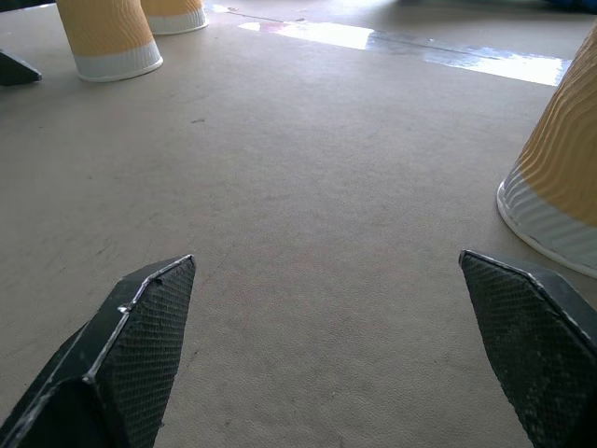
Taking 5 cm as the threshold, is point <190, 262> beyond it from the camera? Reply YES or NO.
YES
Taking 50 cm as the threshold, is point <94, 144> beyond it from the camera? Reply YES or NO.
NO
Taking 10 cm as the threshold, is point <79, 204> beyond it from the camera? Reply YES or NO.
YES
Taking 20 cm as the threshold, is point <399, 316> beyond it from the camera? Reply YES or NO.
NO
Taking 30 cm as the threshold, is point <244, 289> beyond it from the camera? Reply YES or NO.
NO
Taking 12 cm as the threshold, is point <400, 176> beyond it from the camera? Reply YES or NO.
YES
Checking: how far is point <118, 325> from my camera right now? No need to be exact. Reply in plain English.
About 6 cm from the camera.
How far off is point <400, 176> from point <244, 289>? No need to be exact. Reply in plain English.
Around 10 cm.
